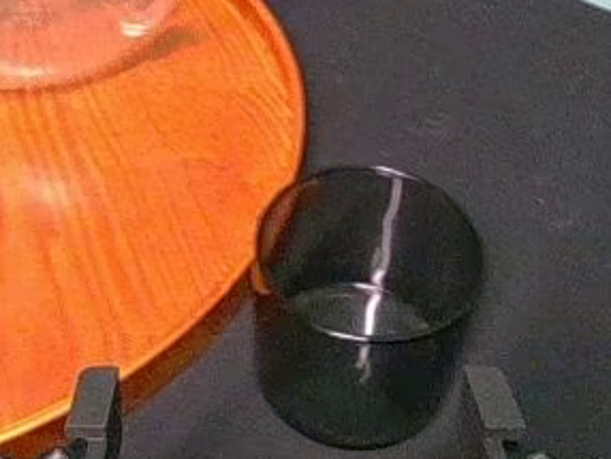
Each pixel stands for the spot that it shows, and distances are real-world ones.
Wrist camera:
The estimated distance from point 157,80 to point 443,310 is 17.1 cm.
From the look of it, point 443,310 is 28.0 cm from the camera.
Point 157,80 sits 37.1 cm from the camera.
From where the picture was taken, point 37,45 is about 33.5 cm away.
